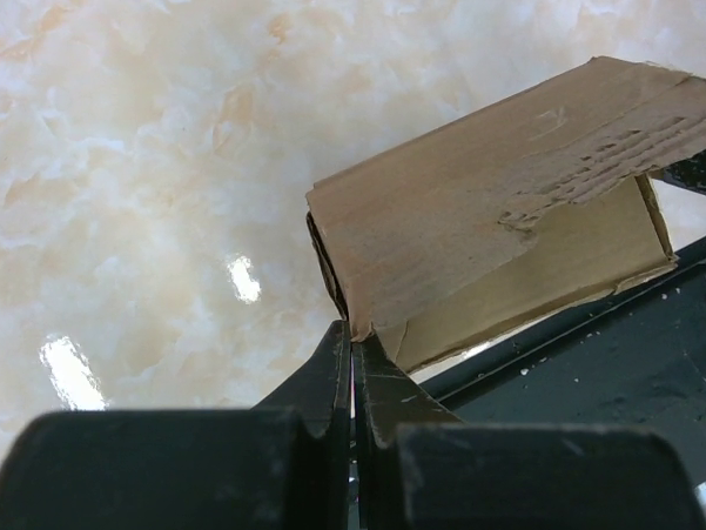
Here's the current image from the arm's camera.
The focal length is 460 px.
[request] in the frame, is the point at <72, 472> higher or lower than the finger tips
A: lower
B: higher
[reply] A
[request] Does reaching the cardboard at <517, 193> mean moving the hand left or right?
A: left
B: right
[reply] B
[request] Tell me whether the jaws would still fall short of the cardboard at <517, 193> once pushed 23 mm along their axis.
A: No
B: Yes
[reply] A
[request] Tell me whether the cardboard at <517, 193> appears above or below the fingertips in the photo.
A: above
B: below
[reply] A
